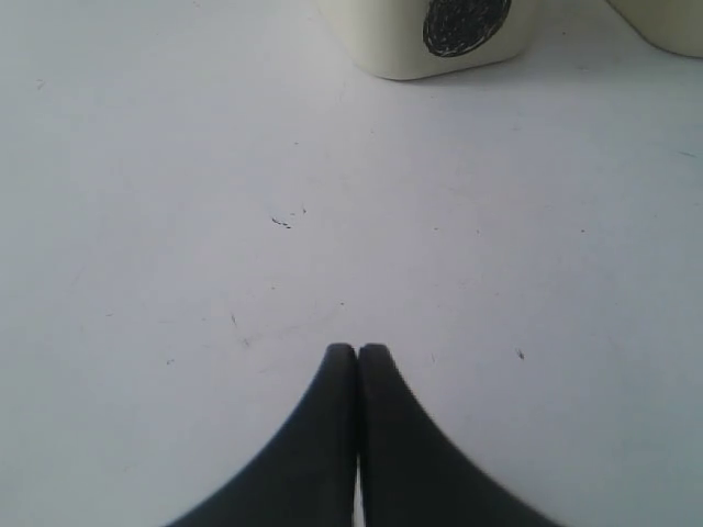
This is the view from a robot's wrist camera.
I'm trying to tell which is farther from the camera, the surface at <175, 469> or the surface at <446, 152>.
The surface at <446, 152> is farther.
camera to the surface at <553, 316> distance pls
It's 26 centimetres away.
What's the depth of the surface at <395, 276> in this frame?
Maybe 28 centimetres.
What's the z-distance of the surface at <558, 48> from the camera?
45 centimetres or so.
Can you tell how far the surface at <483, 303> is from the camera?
Close to 27 centimetres.
